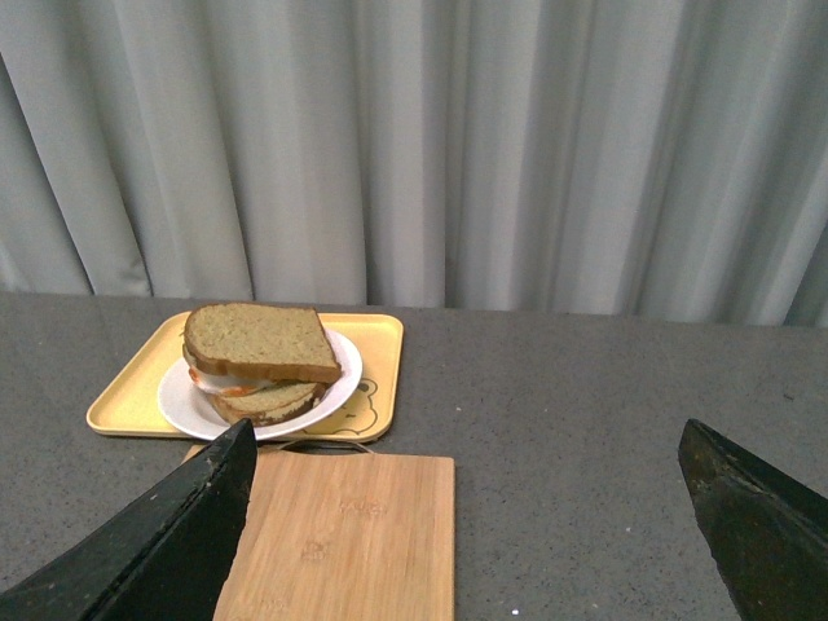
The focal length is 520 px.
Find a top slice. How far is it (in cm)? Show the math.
Pixel: (242, 339)
Edge pixels: (183, 336), (330, 346)
Apparent span = √((330 − 183)² + (346 − 336)²) = 147 px
Actual span ≈ 13.9 cm
Distance = focal length × actual span ÷ apparent span = 520 × 13.9 ÷ 147 = 49.2 cm
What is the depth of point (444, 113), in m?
0.612
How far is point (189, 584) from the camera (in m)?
0.076
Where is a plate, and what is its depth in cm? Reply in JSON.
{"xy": [185, 406], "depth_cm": 49.6}
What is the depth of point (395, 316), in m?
0.708
